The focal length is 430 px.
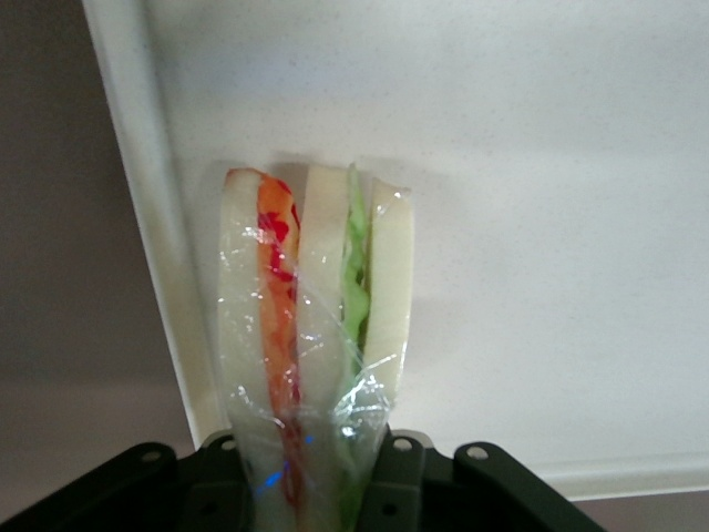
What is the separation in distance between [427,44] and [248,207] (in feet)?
0.222

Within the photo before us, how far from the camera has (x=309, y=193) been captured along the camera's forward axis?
123 mm

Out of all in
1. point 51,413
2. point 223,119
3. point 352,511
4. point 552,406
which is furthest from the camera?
point 552,406

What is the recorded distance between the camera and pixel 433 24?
0.118 metres

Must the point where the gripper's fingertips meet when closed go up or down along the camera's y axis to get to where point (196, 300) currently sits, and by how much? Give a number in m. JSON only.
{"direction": "up", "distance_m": 0.042}

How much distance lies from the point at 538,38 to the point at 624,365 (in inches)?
6.14

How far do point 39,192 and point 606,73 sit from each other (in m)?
0.179

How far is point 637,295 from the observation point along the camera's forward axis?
180 millimetres

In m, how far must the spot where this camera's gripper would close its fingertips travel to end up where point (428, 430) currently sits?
0.072

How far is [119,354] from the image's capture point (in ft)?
0.555

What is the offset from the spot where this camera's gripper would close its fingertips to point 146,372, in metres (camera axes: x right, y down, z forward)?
(-0.075, -0.011, 0.013)

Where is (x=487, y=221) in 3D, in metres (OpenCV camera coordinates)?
(0.046, -0.018, 0.153)

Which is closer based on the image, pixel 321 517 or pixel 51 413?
pixel 321 517

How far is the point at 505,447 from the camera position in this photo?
0.226 meters

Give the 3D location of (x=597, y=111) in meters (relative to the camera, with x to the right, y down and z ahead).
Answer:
(0.077, -0.051, 0.136)

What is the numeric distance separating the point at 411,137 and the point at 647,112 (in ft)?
0.255

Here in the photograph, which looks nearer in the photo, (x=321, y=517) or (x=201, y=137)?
(x=321, y=517)

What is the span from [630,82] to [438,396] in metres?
0.142

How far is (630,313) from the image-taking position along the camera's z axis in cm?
18.5

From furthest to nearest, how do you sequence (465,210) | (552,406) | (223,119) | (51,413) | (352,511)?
1. (552,406)
2. (51,413)
3. (465,210)
4. (223,119)
5. (352,511)

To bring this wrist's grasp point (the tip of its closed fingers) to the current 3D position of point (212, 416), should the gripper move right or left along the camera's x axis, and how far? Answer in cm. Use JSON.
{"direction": "left", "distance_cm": 5.1}

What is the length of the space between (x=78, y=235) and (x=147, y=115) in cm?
5.1

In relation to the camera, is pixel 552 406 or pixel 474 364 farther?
pixel 552 406

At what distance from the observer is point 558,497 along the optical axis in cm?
9.6

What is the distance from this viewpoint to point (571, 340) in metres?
0.190

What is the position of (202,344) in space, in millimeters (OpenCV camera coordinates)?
(-60, 28, 166)

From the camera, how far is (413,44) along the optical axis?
120mm
